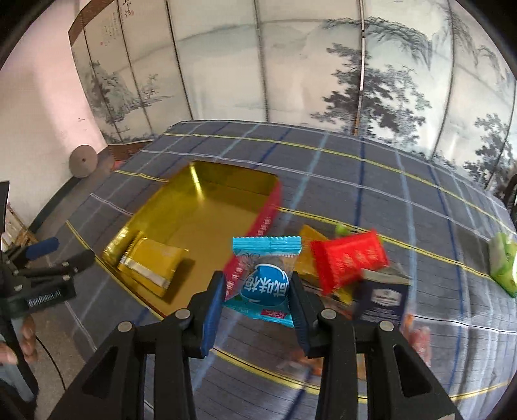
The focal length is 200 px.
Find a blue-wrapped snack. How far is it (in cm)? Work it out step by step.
Pixel: (266, 258)
Edges: (258, 319), (267, 236)
Size in the image = √((267 − 258)² + (319 − 236)²) = 83 px
True size ≈ 5.0 cm
Depth = focal length × true size / size in the image = 200 × 5.0 / 83 = 12.0 cm
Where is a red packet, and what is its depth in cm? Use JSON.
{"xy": [342, 258], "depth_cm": 20.6}
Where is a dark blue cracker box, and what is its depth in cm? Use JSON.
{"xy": [381, 293], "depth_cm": 15.8}
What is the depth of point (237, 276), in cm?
22.0
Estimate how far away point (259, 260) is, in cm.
11.3
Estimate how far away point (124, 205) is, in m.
0.361
